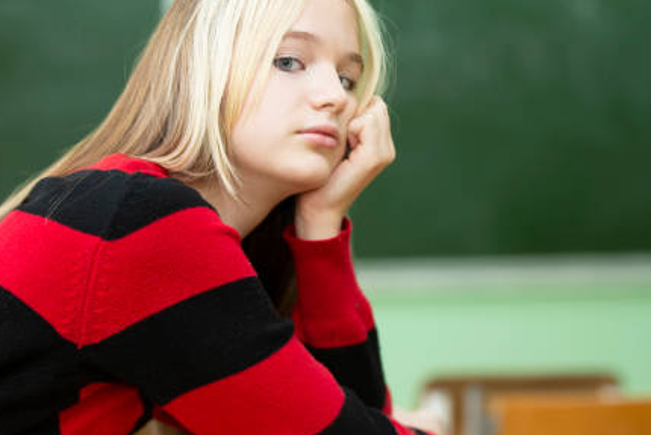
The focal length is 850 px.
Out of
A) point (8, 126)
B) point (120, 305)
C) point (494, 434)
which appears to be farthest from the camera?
point (8, 126)

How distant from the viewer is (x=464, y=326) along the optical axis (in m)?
3.66

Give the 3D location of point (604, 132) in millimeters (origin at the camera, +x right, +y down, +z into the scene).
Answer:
(1228, -373, 3751)

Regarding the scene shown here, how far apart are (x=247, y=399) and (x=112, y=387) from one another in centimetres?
19

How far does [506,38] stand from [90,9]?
175 cm

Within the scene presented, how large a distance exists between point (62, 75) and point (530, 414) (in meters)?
2.35

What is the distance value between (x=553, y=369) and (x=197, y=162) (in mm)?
2901

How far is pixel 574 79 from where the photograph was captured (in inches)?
147

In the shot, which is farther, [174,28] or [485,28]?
[485,28]

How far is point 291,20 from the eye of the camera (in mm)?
1172

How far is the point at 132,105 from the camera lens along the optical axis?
123cm

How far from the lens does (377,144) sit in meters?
1.37

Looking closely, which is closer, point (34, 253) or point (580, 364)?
point (34, 253)

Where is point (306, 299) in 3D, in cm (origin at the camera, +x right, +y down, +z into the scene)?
(-3, 12, 130)

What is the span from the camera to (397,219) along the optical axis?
362 cm

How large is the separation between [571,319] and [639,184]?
2.19 feet

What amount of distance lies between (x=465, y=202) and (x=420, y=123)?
392 millimetres

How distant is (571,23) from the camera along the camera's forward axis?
3.72m

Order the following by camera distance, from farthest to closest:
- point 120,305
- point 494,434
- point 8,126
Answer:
1. point 8,126
2. point 494,434
3. point 120,305

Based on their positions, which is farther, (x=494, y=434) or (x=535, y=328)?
(x=535, y=328)

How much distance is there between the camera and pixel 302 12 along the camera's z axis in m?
1.19

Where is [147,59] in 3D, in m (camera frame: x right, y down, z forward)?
(-0.26, -0.23, 1.24)

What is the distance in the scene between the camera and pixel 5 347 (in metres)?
0.91
